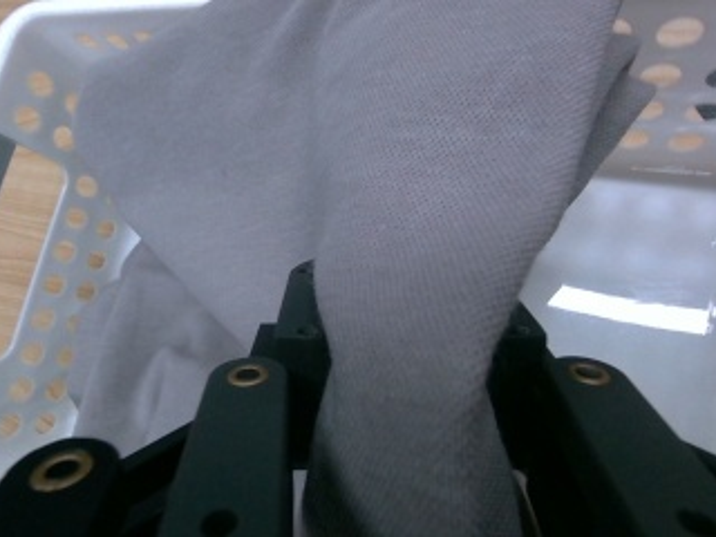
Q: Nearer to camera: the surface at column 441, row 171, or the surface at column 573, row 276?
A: The surface at column 441, row 171.
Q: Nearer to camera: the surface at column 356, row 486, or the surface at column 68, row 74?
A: The surface at column 356, row 486.
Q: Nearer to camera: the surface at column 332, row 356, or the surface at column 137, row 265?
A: The surface at column 332, row 356.
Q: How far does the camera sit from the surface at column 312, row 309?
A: 87 mm.
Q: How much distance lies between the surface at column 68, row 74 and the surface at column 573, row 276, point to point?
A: 198 mm.
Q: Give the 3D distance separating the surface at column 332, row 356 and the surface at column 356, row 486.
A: 20 mm.
